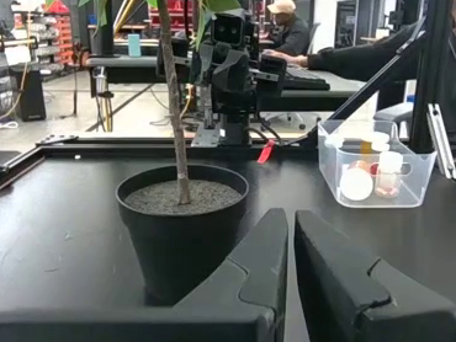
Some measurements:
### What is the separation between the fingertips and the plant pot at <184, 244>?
0.256 m

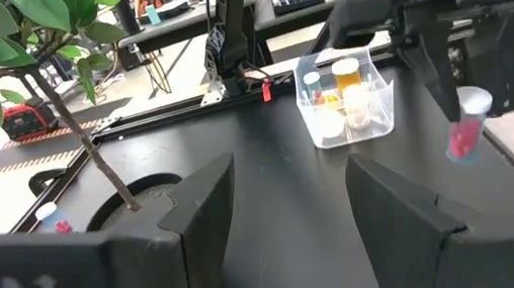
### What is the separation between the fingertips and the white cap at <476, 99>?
0.207 m

